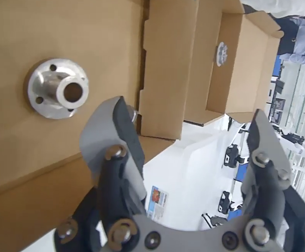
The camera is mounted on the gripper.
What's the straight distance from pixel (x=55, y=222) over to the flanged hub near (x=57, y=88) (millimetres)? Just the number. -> 106
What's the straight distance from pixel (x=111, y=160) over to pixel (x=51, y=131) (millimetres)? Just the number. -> 129
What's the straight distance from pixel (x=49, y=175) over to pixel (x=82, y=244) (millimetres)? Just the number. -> 141
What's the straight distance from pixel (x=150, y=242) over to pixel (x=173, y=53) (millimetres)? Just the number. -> 240
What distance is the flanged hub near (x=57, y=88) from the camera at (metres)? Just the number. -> 0.168
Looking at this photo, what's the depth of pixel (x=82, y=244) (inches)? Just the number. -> 3.2
